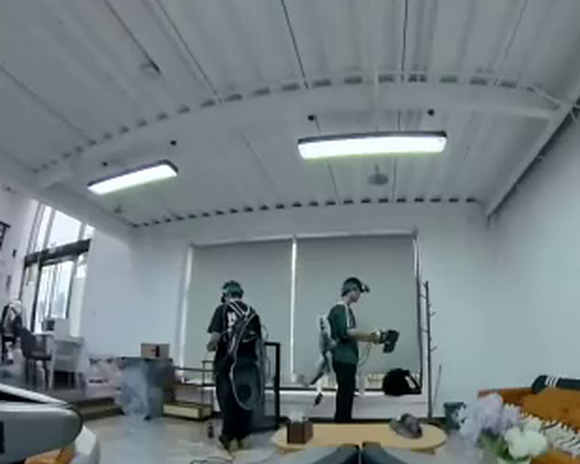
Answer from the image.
Find out if the spot at pixel <393, 42> is farther than 3.4 feet from the camera
=> Yes
Can you tell me whether the spot at pixel <274, 111> or the spot at pixel <413, 100> is closer to the camera?
=> spot at pixel <413, 100>
Depth reading at the spot at pixel <387, 247>? Measure in feet.
=> 12.0
Please estimate how far the spot at pixel <393, 42> lies from the spot at pixel <387, 247>. Measure in feet.
=> 8.2
For the log: distance between the spot at pixel <274, 111> and the spot at pixel <413, 100>? Measure in feet.
=> 3.4
Where along the depth axis is the spot at pixel <520, 312>, counting from the camera? Measure in feet.
=> 7.4
At what distance from the camera does the spot at pixel <357, 166> appear? Measure in feet.
=> 10.0
Give me the depth of the spot at pixel <402, 143>. Measure in feet.
=> 6.9
